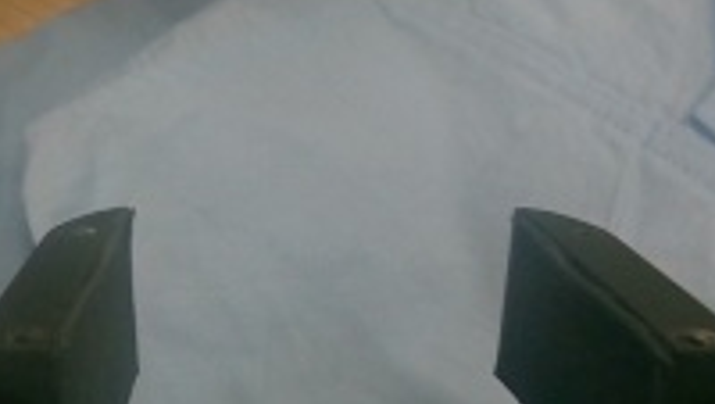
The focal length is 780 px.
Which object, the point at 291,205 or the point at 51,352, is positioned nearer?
the point at 51,352

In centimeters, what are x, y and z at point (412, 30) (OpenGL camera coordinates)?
(1.1, 3.7, -17.0)

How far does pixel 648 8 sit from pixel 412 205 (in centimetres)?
6.7

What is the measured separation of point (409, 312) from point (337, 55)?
2.40 inches

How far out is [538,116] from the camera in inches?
6.18

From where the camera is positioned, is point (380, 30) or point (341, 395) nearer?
point (341, 395)

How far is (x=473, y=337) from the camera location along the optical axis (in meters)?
0.128

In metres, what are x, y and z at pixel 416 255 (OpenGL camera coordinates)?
(0.010, -0.009, -0.138)

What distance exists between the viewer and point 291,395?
0.119 metres

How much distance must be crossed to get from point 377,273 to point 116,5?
93mm

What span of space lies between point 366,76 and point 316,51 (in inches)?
0.47

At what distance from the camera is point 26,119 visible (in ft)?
0.485

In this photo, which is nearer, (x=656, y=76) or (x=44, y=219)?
(x=44, y=219)

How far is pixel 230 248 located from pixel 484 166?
0.167 ft

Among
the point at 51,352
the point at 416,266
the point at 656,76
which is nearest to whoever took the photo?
the point at 51,352

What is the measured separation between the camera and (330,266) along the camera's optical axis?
0.135 metres

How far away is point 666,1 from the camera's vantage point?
0.550 feet

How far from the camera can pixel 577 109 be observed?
15.7cm

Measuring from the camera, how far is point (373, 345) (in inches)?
4.95

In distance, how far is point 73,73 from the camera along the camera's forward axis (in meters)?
0.159

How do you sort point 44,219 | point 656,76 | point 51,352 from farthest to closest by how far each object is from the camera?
point 656,76 → point 44,219 → point 51,352

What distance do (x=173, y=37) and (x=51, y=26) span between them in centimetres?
3.5

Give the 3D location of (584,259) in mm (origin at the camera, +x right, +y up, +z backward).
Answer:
(23, -6, -84)
